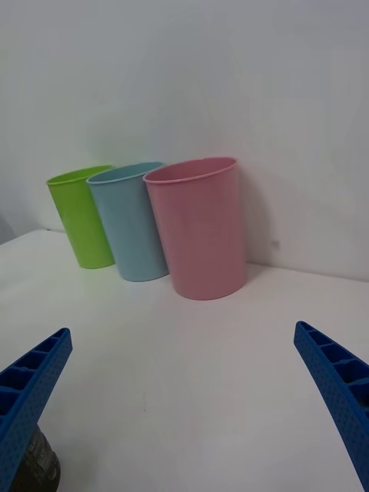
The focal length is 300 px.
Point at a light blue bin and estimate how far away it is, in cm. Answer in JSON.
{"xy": [134, 222], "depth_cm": 58.1}
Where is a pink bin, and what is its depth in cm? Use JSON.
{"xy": [201, 231], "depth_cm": 47.9}
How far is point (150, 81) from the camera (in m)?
0.589
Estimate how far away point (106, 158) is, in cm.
76.2
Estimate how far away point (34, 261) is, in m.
0.857
